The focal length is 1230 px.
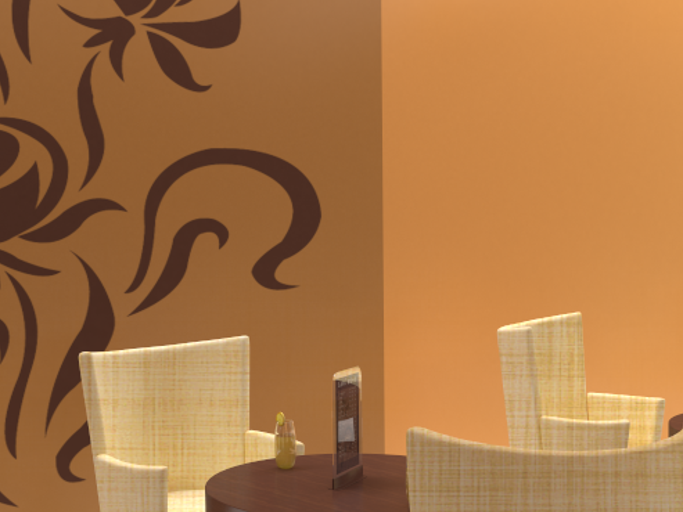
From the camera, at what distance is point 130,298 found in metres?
4.85

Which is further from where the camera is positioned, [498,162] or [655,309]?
[655,309]

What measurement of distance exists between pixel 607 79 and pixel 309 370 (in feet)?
7.17

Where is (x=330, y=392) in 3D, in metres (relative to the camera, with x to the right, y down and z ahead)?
(-0.05, 0.60, 5.39)

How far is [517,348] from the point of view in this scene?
480 centimetres

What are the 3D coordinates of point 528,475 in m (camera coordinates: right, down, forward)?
(0.38, 0.45, 2.56)

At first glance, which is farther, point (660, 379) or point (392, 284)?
point (660, 379)

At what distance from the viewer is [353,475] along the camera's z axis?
3.66 metres

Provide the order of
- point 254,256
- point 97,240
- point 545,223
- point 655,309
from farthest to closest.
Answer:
point 655,309, point 545,223, point 254,256, point 97,240

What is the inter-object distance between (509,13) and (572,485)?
12.1ft

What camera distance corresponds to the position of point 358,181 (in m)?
5.43

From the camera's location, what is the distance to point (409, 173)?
559 cm

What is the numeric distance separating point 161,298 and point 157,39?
1.04 m

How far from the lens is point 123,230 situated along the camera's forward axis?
4.82 metres

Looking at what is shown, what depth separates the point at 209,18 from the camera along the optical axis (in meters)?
5.00

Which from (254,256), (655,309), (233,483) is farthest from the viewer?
(655,309)

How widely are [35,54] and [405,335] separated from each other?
2.09 metres

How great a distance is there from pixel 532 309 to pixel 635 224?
78 cm

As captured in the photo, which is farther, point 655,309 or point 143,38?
point 655,309

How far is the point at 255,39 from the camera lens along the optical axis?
202 inches

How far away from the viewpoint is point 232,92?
16.6 ft

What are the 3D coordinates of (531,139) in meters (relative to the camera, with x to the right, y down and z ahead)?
(0.90, -0.56, 5.98)

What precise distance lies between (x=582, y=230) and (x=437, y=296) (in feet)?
3.08
